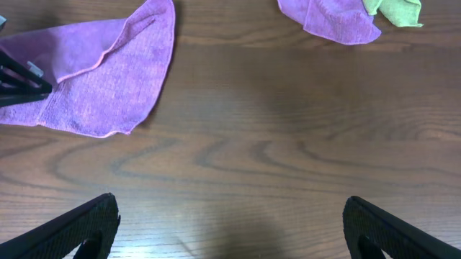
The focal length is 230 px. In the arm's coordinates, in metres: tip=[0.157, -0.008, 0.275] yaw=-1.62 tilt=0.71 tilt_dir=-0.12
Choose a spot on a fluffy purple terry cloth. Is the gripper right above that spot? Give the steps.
Fluffy purple terry cloth: pixel (103, 58)
Where the gripper would land: (218, 199)
Offset right in the picture ≈ -0.209 m
Offset up in the picture ≈ 0.239 m
Picture right, in the arm's axes = (cos(yaw), sin(yaw)) = (cos(-1.62), sin(-1.62)) = (-0.049, -0.999)
Picture up, in the arm's axes = (-sin(yaw), cos(yaw)) = (0.999, -0.049)
Move = offset right · picture right + offset up · picture up = -0.209 · (-0.049, -0.999) + 0.239 · (0.999, -0.049) = (0.249, 0.197) m
New position = tip + move = (0.157, -0.008) + (0.249, 0.197) = (0.406, 0.189) m
Distance to move = √(0.249² + 0.197²) = 0.318 m
Lined up (within 0.02 m)? 0.318 ≥ 0.02, so no
